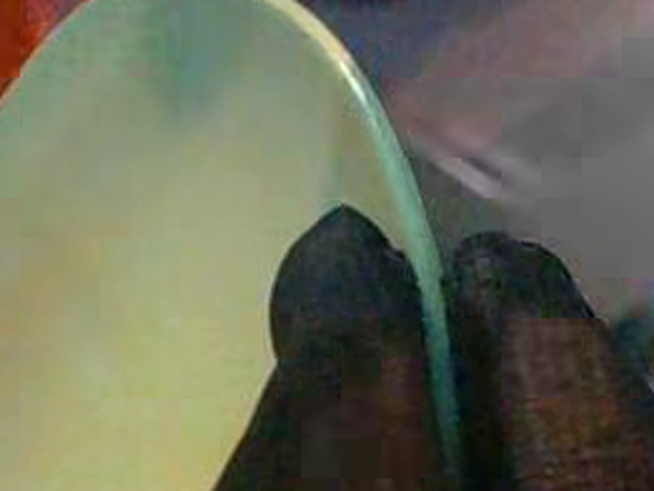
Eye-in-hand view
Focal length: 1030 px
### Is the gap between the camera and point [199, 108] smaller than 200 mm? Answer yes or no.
Yes

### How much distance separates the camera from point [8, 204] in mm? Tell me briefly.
I'd say 212 mm.

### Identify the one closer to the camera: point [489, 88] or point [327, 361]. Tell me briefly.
Point [327, 361] is closest.

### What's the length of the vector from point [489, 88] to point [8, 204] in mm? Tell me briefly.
Around 109 mm.

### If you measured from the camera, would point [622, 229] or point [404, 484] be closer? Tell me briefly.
Point [404, 484] is closer.

